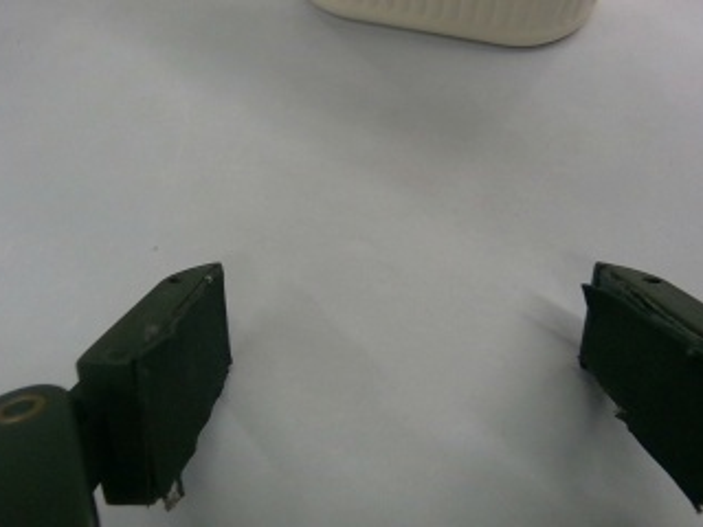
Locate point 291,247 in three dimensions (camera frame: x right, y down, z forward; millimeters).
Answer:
(-15, -4, 117)

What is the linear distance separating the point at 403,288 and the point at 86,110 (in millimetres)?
106

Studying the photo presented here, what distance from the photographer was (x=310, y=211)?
0.398 ft

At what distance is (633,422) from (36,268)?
0.428ft

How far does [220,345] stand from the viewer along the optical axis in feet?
0.307

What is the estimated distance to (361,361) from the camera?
0.340 ft

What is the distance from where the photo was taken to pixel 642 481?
91mm

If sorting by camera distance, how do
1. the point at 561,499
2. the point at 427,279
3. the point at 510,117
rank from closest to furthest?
the point at 561,499
the point at 427,279
the point at 510,117

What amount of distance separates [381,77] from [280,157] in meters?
0.040

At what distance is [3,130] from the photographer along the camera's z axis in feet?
0.450

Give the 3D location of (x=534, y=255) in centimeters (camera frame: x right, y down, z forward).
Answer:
(4.4, -0.2, 11.4)

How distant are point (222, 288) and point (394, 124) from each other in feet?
0.234

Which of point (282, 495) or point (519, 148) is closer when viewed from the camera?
point (282, 495)

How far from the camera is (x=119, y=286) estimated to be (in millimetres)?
114

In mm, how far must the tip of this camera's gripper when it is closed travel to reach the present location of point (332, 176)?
36

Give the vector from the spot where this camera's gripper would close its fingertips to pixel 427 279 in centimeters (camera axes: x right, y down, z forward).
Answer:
(0.6, -0.3, 0.0)

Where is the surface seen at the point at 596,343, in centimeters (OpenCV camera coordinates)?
(4.3, 1.4, 8.3)

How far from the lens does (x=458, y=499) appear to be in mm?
91

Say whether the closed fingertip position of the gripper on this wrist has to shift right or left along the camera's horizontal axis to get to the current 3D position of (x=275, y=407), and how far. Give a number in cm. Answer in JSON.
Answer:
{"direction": "left", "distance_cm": 2.8}

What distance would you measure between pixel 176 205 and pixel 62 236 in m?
0.029

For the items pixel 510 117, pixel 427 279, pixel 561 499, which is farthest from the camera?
pixel 510 117

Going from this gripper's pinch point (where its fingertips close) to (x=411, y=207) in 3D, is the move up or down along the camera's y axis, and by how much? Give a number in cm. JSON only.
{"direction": "up", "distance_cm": 2.1}

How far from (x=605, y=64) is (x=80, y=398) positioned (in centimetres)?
15.7

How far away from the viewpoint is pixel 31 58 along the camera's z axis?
150mm

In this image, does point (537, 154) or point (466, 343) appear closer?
point (466, 343)

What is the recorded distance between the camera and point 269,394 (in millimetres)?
101

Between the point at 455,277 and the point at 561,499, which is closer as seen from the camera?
the point at 561,499
